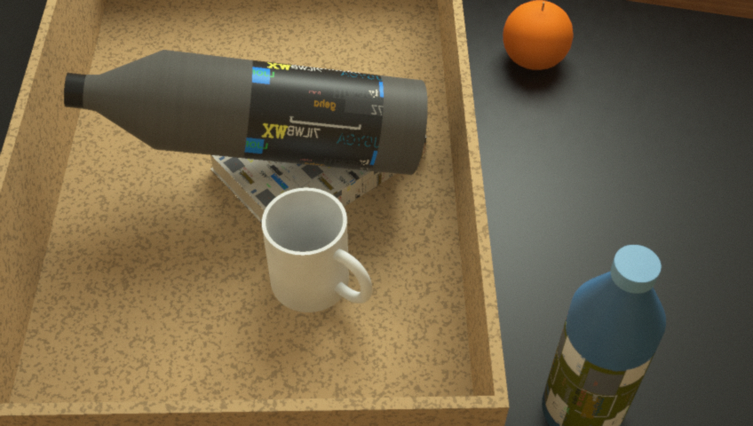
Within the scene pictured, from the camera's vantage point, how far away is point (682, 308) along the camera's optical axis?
83.7 cm

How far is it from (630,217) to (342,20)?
0.397m

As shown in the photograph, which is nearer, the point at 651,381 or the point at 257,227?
the point at 651,381

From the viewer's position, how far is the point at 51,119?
0.892 m

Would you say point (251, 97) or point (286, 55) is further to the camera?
point (286, 55)

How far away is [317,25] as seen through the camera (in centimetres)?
106.5

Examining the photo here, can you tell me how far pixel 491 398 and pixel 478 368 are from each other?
0.312 feet

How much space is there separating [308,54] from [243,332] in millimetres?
355

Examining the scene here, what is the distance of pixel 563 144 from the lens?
0.958m

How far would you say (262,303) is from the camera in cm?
83.5

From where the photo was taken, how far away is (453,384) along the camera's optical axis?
0.787 m

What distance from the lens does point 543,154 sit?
94.9 cm

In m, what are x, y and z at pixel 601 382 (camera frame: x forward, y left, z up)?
(0.676, -0.161, -0.121)

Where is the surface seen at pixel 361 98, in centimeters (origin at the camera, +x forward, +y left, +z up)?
(82.2, 1.3, 10.0)

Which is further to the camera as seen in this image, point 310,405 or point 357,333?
point 357,333

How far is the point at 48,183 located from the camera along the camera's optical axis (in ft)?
2.884

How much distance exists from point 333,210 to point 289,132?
0.253ft

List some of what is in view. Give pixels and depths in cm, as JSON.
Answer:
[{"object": "mug", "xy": [314, 270], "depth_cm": 78.1}]
